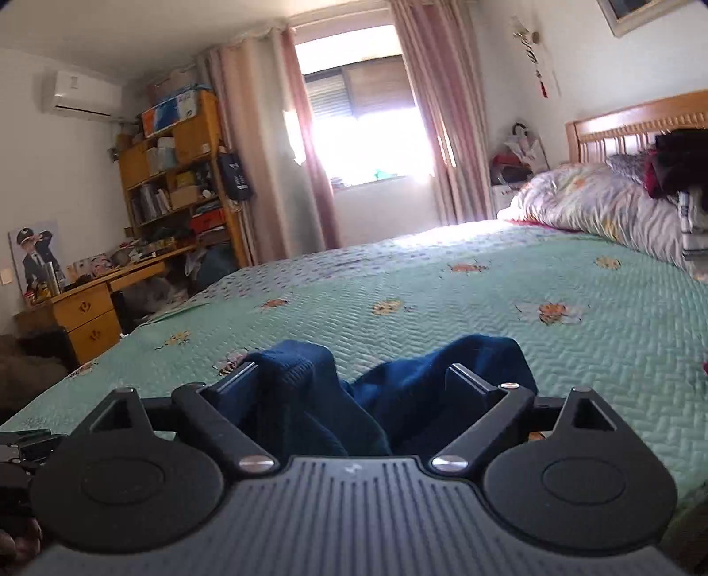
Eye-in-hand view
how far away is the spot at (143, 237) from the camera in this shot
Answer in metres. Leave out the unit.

2.331

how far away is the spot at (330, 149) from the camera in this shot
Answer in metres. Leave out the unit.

2.668

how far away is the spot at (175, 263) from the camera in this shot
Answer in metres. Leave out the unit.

2.353

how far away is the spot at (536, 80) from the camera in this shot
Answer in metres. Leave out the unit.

1.754

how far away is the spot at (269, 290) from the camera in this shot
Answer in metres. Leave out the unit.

1.164

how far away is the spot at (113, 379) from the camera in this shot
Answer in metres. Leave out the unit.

0.597

